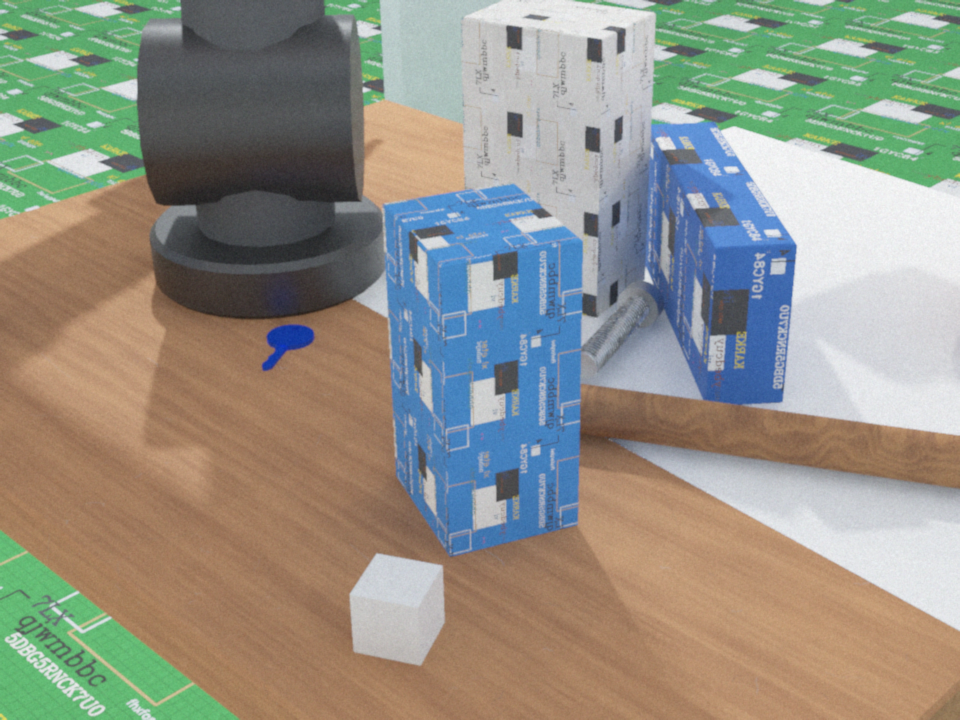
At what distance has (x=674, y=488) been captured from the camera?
0.69 metres

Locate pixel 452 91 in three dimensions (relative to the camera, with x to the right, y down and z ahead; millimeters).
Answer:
(-48, -472, 2572)

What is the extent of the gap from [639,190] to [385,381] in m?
0.19

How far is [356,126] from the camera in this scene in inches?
33.57

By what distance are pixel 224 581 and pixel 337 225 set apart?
313mm

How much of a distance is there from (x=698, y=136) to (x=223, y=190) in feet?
0.91

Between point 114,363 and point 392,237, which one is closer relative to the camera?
point 392,237

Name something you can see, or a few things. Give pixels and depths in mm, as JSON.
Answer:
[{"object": "bolt", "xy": [621, 325], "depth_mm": 800}, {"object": "key", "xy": [286, 342], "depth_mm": 823}]

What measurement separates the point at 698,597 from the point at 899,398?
0.684 ft

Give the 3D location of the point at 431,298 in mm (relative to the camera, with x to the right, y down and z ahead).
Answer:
(-20, -25, 597)

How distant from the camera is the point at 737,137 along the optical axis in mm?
1119

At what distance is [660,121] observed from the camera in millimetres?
3353

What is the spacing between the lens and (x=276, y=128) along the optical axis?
2.678ft

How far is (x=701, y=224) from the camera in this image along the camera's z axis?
744 millimetres

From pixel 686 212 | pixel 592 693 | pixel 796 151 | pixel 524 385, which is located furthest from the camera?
pixel 796 151

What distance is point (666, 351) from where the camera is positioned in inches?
31.96

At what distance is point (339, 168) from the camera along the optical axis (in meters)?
0.83

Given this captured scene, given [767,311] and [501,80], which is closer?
[767,311]
